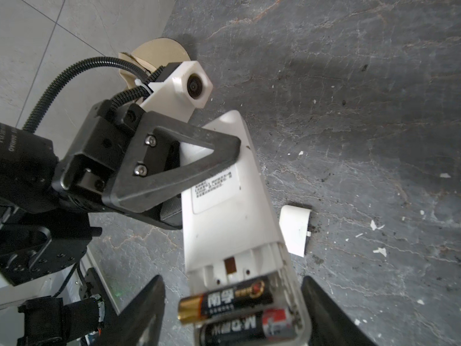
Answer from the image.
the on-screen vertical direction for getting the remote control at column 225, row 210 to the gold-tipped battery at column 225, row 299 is down
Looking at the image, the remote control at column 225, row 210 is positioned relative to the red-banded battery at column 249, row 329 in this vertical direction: up.
